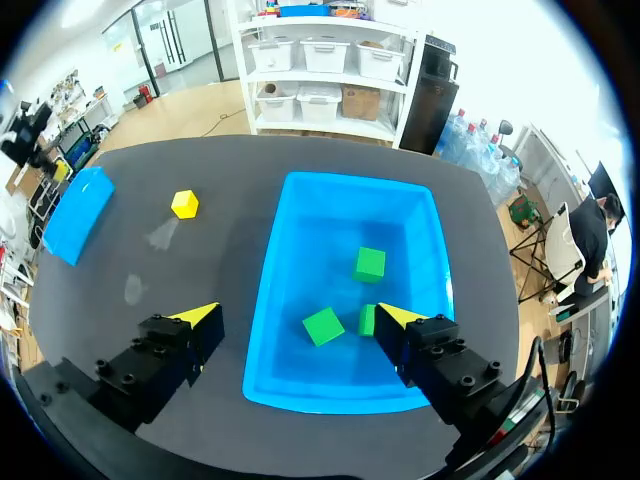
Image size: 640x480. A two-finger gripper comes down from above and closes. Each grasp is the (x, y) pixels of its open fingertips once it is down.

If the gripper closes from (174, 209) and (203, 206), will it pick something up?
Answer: Yes

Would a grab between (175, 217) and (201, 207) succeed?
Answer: Yes

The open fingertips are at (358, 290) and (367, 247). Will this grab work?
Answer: Yes

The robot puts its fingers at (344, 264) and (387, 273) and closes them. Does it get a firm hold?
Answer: Yes

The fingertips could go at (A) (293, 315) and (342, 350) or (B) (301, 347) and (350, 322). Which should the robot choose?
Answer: B

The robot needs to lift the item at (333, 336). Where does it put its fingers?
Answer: [[299, 340], [343, 316]]

